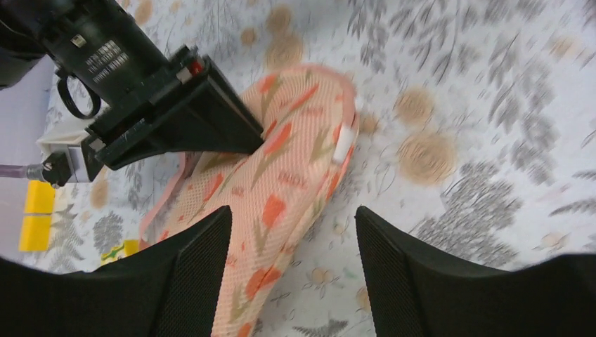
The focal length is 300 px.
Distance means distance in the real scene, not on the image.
the point at [204, 283] ↔ the point at [178, 77] distance - 15.2cm.
the point at [294, 301] or the point at [256, 66] in front - The point at [294, 301].
depth reading for the point at [549, 242] - 18.7cm.
the point at [178, 77] depth from viewpoint - 20.5cm.
